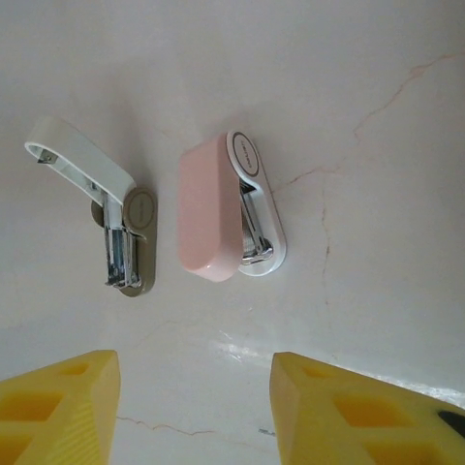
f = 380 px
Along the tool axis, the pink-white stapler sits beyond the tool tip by 0.06 meters.
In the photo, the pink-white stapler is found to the right of the gripper.
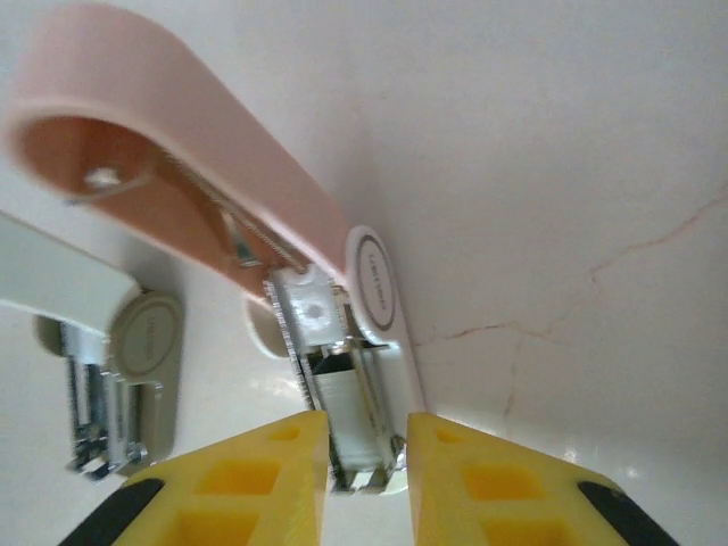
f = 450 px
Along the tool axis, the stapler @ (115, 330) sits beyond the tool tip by 0.02 meters.
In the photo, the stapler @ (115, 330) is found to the left of the gripper.
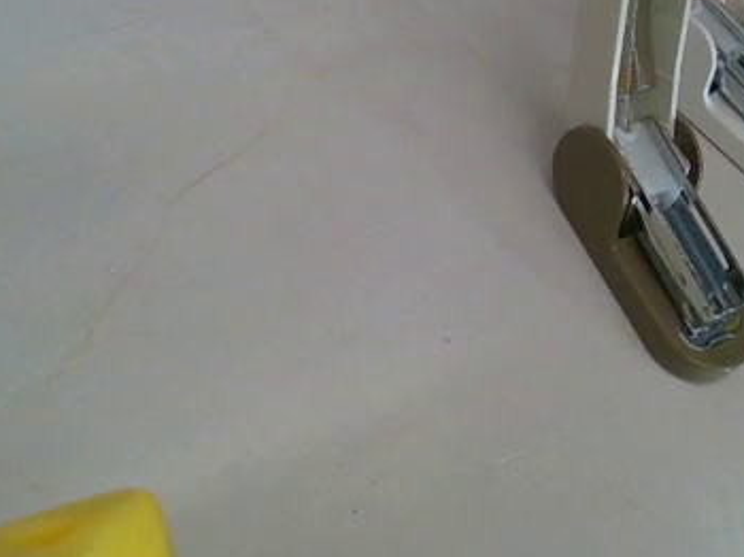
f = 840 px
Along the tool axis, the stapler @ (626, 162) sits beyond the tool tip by 0.11 meters.
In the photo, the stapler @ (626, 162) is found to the right of the gripper.
